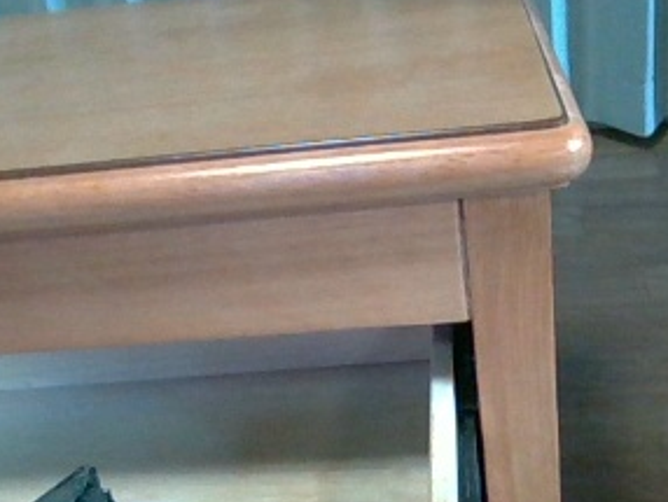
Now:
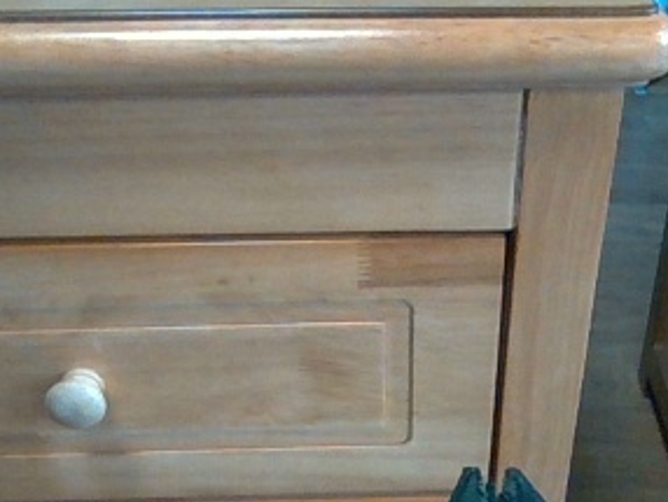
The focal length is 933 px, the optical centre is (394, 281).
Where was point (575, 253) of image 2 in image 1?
[530, 338]
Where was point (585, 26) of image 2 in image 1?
[499, 141]
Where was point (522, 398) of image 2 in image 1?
[503, 473]
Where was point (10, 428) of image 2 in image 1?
out of view
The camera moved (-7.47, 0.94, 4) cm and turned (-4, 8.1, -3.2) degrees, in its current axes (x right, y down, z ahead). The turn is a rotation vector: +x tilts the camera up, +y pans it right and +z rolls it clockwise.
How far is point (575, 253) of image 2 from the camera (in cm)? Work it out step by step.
Match in image 1: (530, 338)
Lens distortion: small
Corrected for the turn = (530, 338) rotated by (4, -8.1, 3.2) degrees = (395, 276)
Shift in x = 395 - 575 = -180 px
Pixels from centre = 395 - 394 = 1 px
Depth = (focal length · move right - pixels from centre · move ahead) / shift = (933 · (-7.47) - 1 · 4) / (-180) = (-6969.51 - 4) / (-180) = -6973.51 / (-180) = 38.7 cm
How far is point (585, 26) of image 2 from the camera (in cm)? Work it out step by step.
Match in image 1: (499, 141)
Lens distortion: small
Corrected for the turn = (499, 141) rotated by (4, -8.1, 3.2) degrees = (377, 77)
Shift in x = 377 - 585 = -208 px
Pixels from centre = 377 - 394 = -17 px
Depth = (focal length · move right - pixels from centre · move ahead) / shift = (933 · (-7.47) - (-17) · 4) / (-208) = (-6969.51 - (-68)) / (-208) = -6901.51 / (-208) = 33.2 cm
